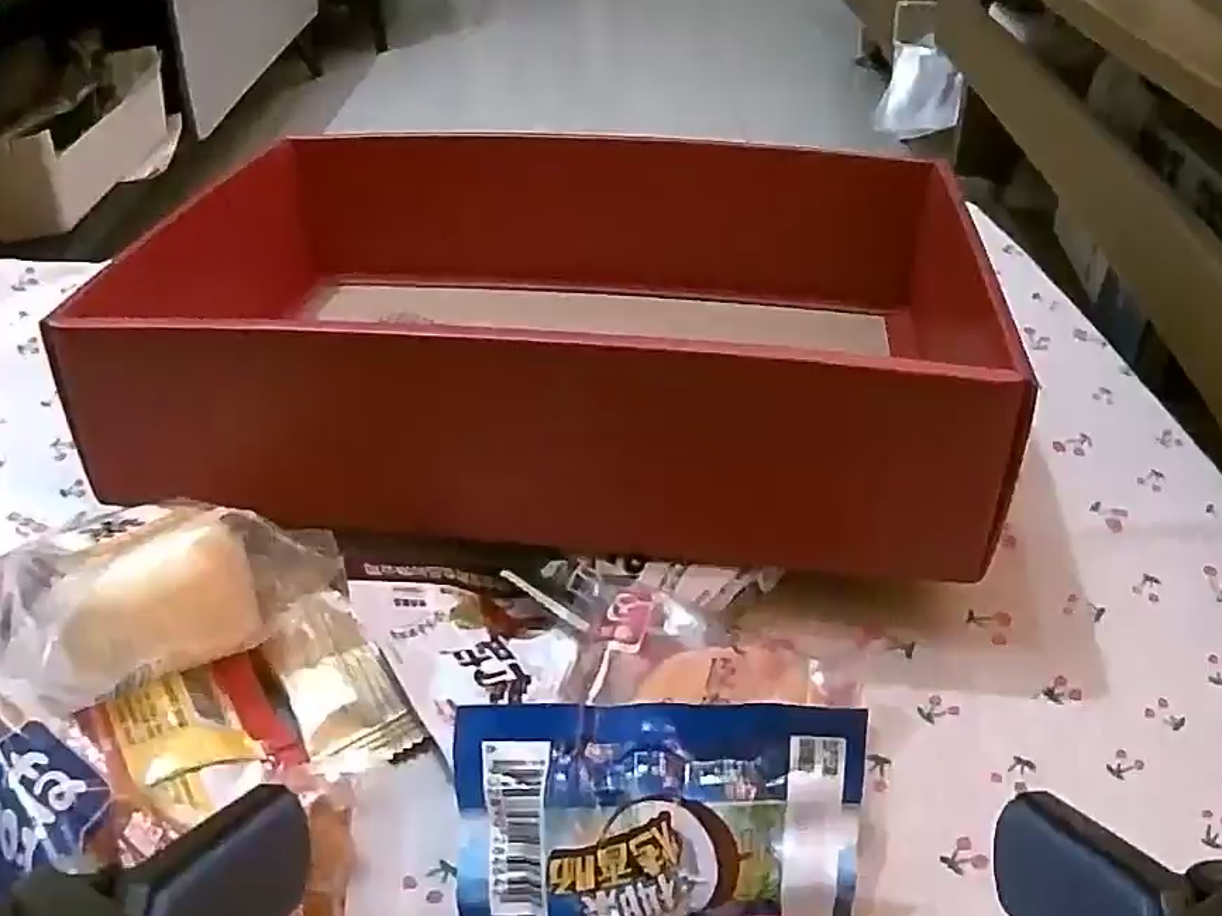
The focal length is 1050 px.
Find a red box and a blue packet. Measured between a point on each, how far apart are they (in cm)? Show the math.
Red box: pixel (794, 374), depth ~ 25.7 cm
Blue packet: pixel (644, 851), depth ~ 22.0 cm
Gap across the image ~ 11.5 cm
Depth gap = 25.7 - 22.0 = 3.7 cm
Straight-line distance = sqrt(gap across the image**2 + depth gap**2) = sqrt(11.5**2 + 3.7**2) = 12.1 cm
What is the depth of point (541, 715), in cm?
23.3
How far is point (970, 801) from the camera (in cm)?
26.5
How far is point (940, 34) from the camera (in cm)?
81.9
